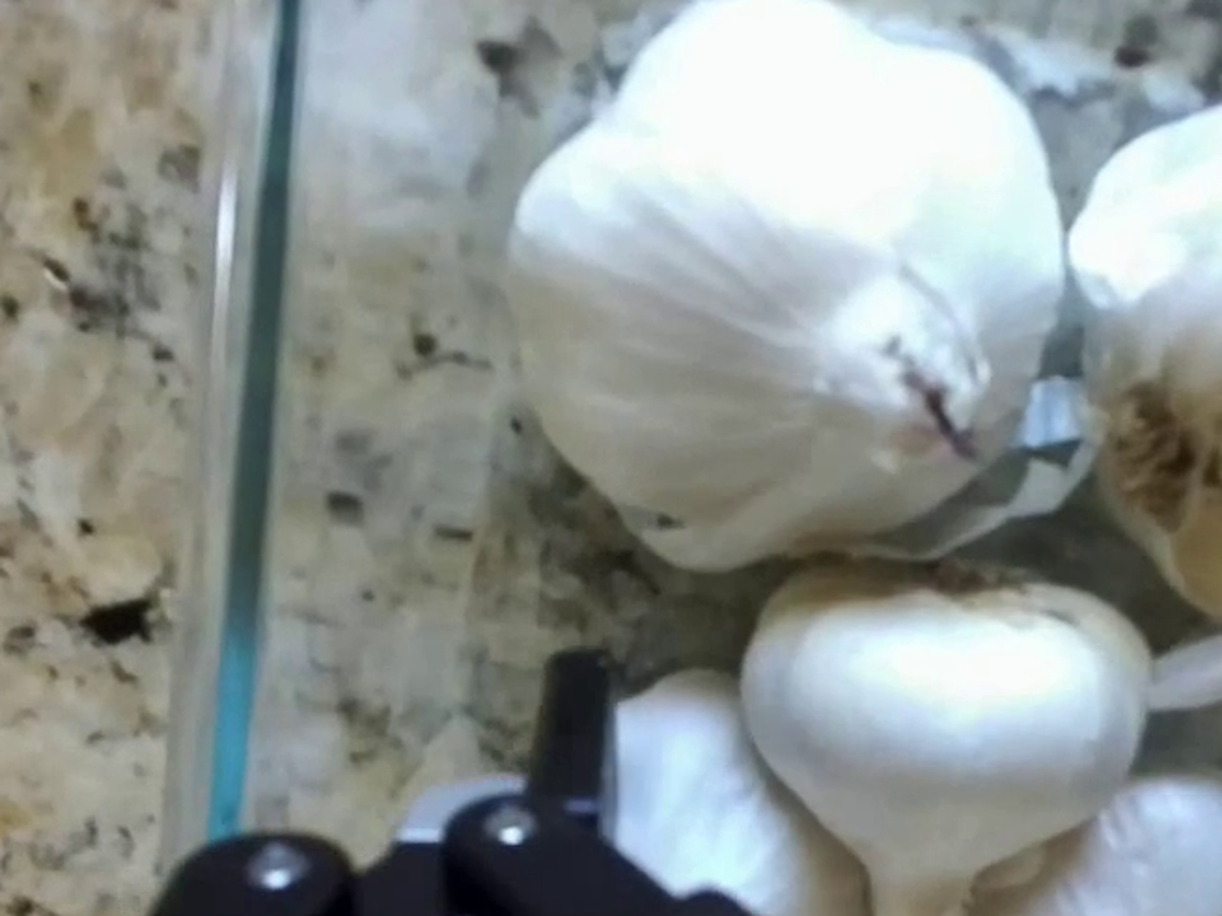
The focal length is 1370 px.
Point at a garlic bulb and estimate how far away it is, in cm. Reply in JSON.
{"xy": [788, 252], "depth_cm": 13.3}
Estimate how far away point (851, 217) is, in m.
0.133
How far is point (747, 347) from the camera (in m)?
0.137
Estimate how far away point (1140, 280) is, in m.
0.149
